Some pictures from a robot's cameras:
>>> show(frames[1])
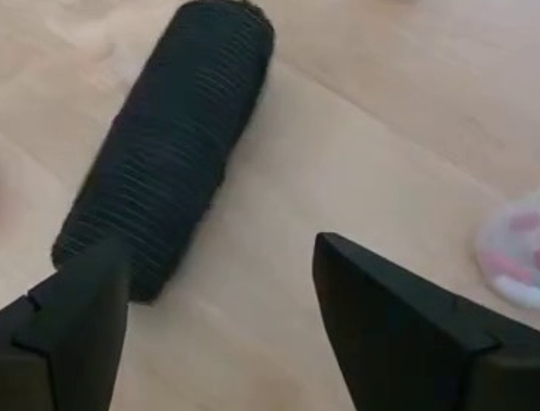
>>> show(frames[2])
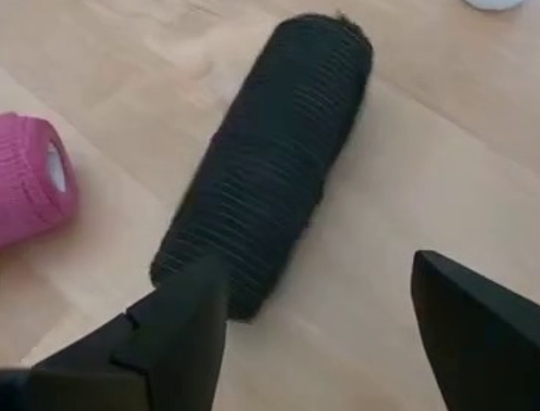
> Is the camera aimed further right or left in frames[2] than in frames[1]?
left
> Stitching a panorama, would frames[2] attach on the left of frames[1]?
yes
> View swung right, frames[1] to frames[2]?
no
